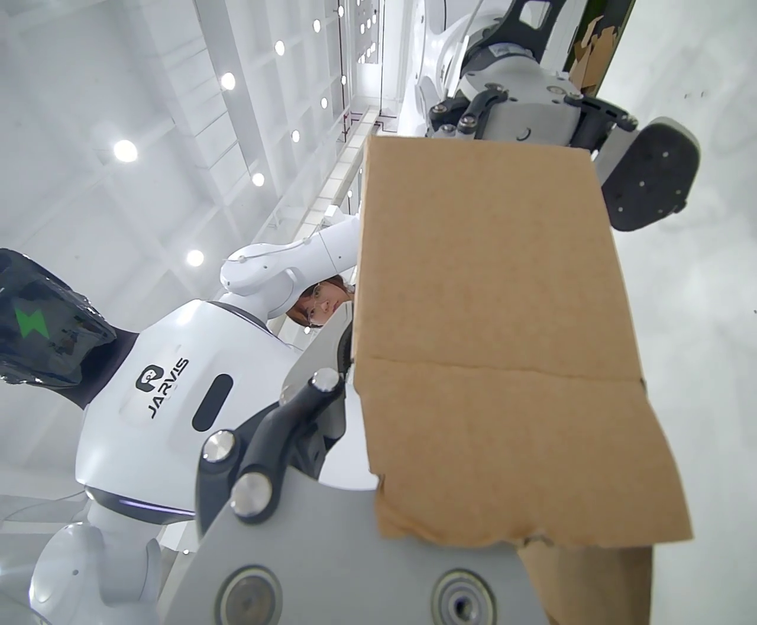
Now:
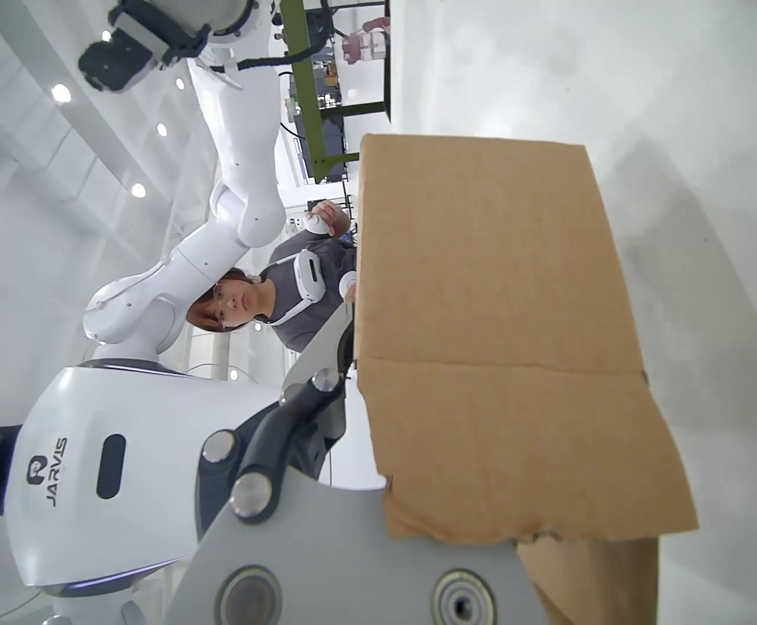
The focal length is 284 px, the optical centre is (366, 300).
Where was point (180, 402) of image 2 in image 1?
[284, 368]
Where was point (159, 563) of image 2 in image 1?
hidden
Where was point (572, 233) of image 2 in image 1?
moved
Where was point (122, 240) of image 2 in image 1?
[230, 215]
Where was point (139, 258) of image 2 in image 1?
[237, 234]
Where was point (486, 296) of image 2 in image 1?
moved
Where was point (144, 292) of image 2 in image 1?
[280, 261]
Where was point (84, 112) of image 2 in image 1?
[240, 102]
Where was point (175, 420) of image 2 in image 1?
[276, 383]
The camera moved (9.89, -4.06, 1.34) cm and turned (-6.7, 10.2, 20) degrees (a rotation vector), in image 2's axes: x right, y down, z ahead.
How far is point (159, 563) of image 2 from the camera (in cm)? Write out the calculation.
Match in image 1: hidden, so can't triangulate
Depth ≈ 31.8 cm
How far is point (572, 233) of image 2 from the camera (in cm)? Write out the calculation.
Match in image 1: it moved, so can't triangulate
Depth ≈ 7.8 cm
